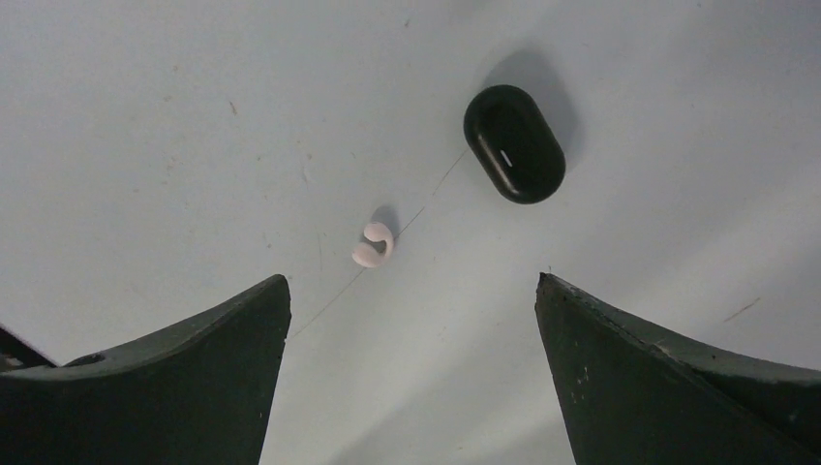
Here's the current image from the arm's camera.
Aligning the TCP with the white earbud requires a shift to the left.
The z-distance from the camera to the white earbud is 25.3cm.
